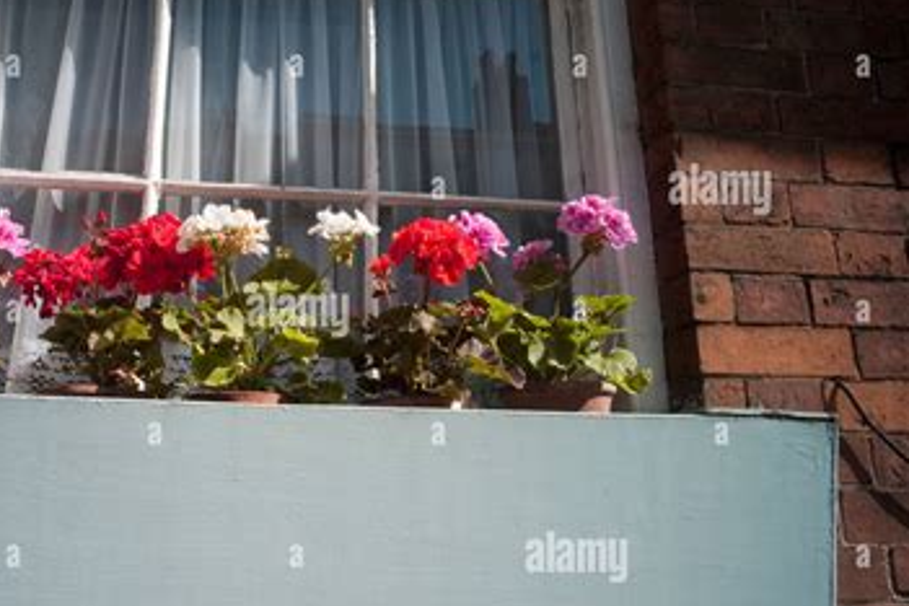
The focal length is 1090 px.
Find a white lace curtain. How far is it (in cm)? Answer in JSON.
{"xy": [247, 76], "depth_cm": 171.2}
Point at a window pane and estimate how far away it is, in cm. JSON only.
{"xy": [265, 68], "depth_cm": 172.3}
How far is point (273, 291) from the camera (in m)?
1.42
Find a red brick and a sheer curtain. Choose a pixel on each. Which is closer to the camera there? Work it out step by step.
Red brick: pixel (775, 350), depth: about 150.2 cm
Sheer curtain: pixel (50, 81), depth: about 169.2 cm
Depths: 150.2 < 169.2
Closer: red brick
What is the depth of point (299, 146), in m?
1.69
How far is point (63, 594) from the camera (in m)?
1.20
